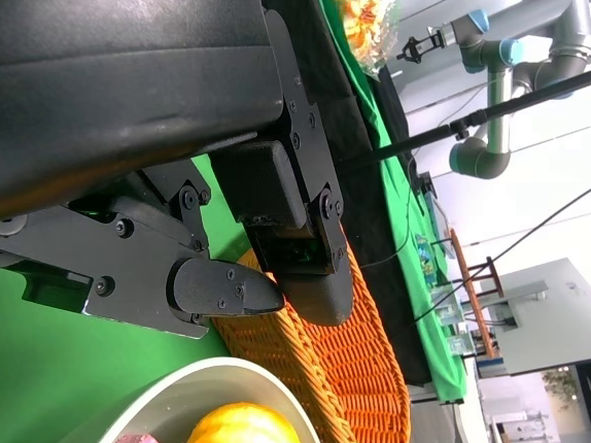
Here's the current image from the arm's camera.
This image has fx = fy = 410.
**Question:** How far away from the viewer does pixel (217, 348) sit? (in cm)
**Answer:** 33.3 centimeters

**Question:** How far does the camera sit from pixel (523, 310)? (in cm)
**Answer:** 145.4 centimeters

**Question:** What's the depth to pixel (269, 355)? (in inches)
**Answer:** 12.4 inches

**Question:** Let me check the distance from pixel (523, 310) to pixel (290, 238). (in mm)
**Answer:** 1589 millimeters

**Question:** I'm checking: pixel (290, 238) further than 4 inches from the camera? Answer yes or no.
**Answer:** yes

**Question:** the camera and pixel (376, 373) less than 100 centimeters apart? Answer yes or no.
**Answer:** yes

